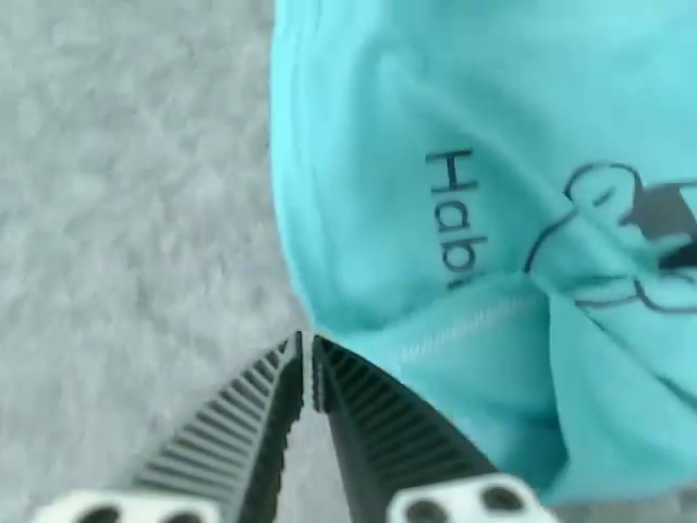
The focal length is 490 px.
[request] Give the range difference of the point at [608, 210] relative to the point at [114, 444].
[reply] -3.4 cm.
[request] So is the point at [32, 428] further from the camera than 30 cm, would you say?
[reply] No.
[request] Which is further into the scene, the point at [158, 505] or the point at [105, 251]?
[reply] The point at [105, 251].
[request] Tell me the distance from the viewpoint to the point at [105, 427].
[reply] 21.7 cm.
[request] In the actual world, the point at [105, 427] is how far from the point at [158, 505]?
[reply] 16.7 cm.
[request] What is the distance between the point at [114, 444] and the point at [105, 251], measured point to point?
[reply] 8.4 cm.
